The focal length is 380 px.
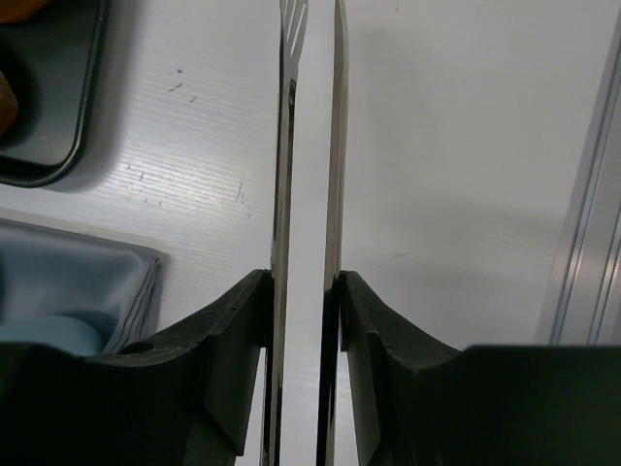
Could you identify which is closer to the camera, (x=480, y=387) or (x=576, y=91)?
(x=480, y=387)

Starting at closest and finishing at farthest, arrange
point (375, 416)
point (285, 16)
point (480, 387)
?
point (480, 387) < point (375, 416) < point (285, 16)

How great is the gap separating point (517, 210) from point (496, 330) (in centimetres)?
8.9

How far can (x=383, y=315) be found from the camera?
0.098 meters

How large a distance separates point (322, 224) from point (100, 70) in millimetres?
188

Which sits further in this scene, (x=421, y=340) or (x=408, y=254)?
(x=408, y=254)

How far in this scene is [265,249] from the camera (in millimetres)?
271

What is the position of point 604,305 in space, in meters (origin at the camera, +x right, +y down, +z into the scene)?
(0.211, 0.055, 0.278)

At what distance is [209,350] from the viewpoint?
0.076 metres

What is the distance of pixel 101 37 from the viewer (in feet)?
0.791

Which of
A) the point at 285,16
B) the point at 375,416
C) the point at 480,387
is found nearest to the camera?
the point at 480,387

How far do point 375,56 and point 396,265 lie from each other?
0.482 feet

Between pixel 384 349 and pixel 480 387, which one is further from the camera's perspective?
pixel 384 349

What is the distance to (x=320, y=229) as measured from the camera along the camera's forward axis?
0.270 m

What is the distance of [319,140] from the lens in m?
0.266

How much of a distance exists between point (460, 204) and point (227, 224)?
16.6 centimetres

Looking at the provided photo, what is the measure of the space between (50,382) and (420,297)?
260mm

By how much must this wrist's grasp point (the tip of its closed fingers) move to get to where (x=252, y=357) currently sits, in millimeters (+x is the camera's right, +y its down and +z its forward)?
(-15, 22, -28)

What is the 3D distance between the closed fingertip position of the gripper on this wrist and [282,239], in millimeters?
121

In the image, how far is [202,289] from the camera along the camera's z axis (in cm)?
27.2

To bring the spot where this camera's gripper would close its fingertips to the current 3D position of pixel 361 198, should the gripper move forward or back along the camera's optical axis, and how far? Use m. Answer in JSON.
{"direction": "forward", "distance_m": 0.120}

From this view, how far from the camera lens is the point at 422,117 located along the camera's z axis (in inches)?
10.49

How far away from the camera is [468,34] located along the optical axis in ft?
0.864

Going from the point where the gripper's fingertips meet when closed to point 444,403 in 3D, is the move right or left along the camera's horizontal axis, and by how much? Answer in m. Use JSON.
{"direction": "right", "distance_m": 0.020}

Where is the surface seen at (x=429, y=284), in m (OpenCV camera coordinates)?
(0.079, 0.039, 0.274)

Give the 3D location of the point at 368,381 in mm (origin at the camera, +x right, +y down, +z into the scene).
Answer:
(10, 31, 77)

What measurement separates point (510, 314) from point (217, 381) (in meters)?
0.255
